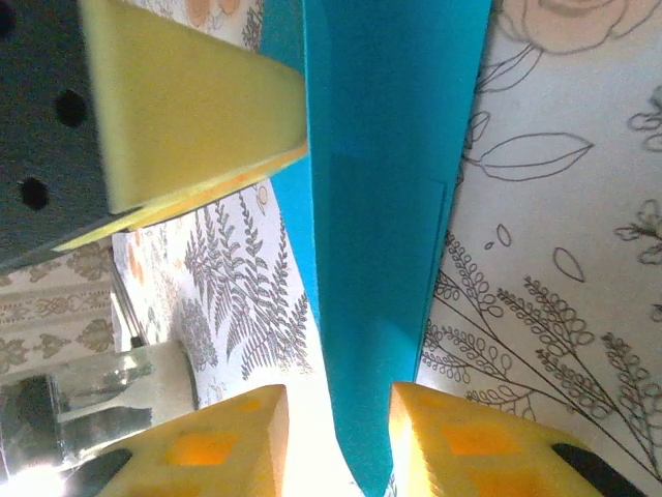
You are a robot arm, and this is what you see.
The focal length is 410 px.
What distance separates the spot at pixel x=358, y=353 from the camera? 11.1 cm
What's farther from the viewpoint: the spot at pixel x=192, y=352 or the spot at pixel x=66, y=136? The spot at pixel x=192, y=352
How much farther off is the spot at pixel x=33, y=429 than the spot at pixel x=389, y=373? 13.7 cm
Work out how far the spot at pixel x=557, y=337 is from the camera's viewpoint. 7.4 cm
I want to know how far the spot at pixel x=192, y=352 is from the spot at pixel x=33, y=429. 10.0 cm
What's the distance between the spot at pixel x=66, y=136 and the spot at pixel x=557, y=337? 9.3 cm
What distance is the spot at pixel x=19, y=389 from the camera at? 25.0 cm
